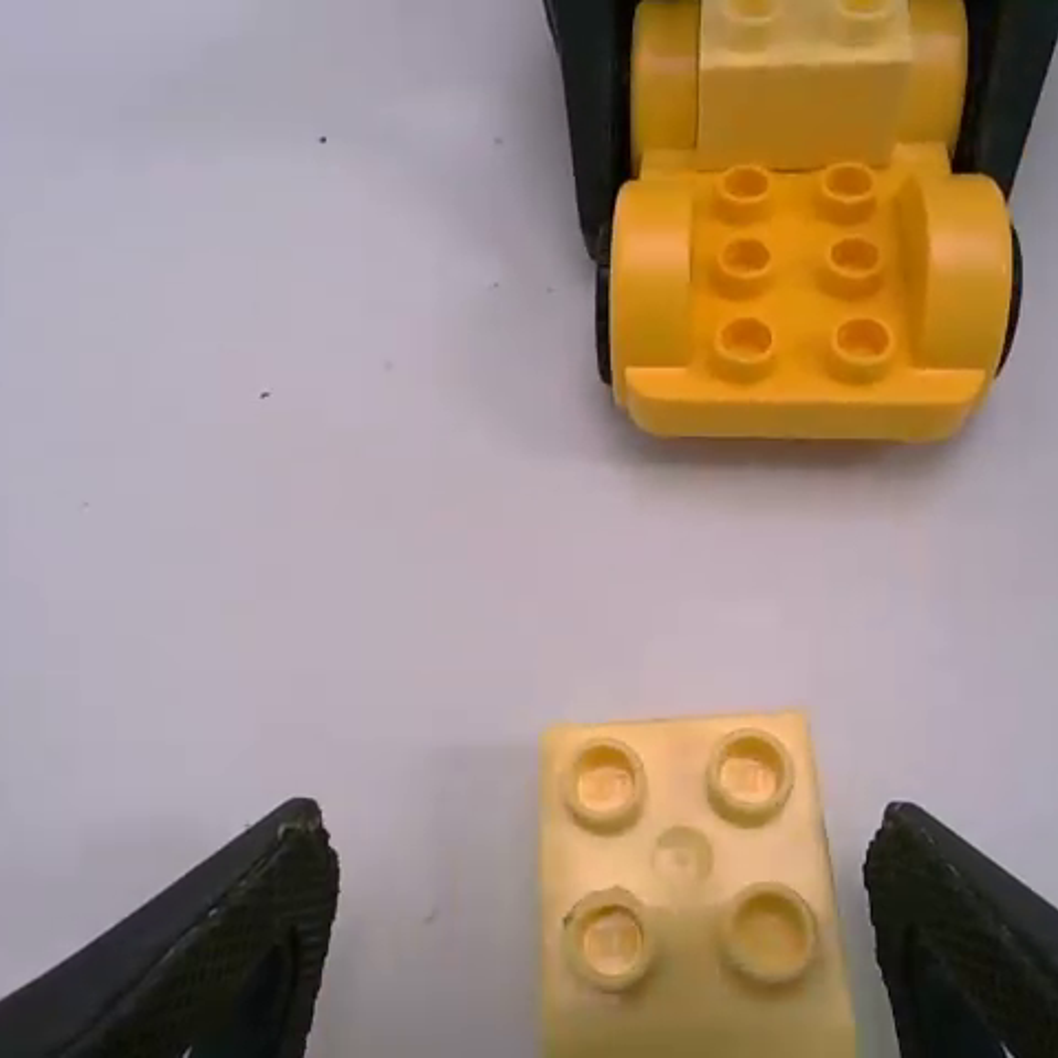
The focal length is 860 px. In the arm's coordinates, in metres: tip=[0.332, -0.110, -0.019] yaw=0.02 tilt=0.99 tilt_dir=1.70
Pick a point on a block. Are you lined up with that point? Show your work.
Block: pixel (688, 995)
Where the gripper would land, going straight down: (596, 849)
Gap right in the picture ≈ 0.010 m
Gap up in the picture ≈ -0.014 m
Picture right, in the arm's axes = (cos(yaw), sin(yaw)) = (cos(0.02), sin(0.02)) = (1.000, 0.020)
Picture up, in the arm's axes = (-sin(yaw), cos(yaw)) = (-0.020, 1.000)
Move = gap right × picture right + gap up × picture up = 0.010 × (1.000, 0.020) + (-0.014) × (-0.020, 1.000) = (0.010, -0.014) m
New position = tip + move = (0.332, -0.110) + (0.010, -0.014) = (0.342, -0.124) m
Length of the move = √(0.010² + (-0.014)²) = 0.017 m
Lined up (within 0.02 m)? 0.017 < 0.02, so yes
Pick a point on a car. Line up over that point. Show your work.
Car: pixel (799, 289)
Where the gripper would land, going straight down: (596, 849)
Gap right in the picture ≈ 0.032 m
Gap up in the picture ≈ 0.079 m
Picture right, in the arm's axes = (cos(yaw), sin(yaw)) = (cos(0.02), sin(0.02)) = (1.000, 0.020)
Picture up, in the arm's axes = (-sin(yaw), cos(yaw)) = (-0.020, 1.000)
Move = gap right × picture right + gap up × picture up = 0.032 × (1.000, 0.020) + 0.079 × (-0.020, 1.000) = (0.030, 0.080) m
New position = tip + move = (0.332, -0.110) + (0.030, 0.080) = (0.362, -0.030) m
Length of the move = √(0.030² + 0.080²) = 0.085 m
Lined up before the move (within 0.02 m)? 0.085 ≥ 0.02, so no
